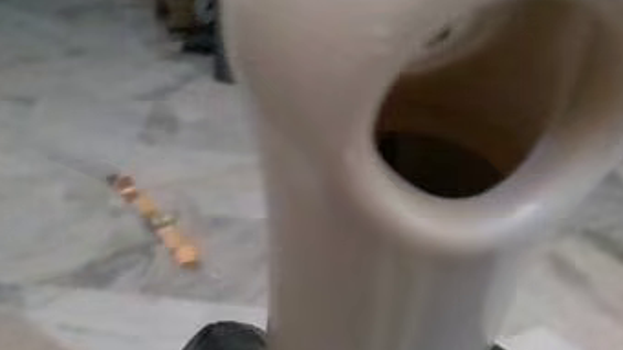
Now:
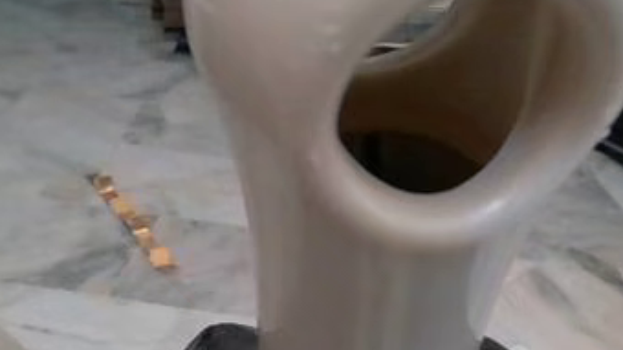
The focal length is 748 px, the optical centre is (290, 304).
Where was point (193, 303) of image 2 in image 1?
[221, 297]
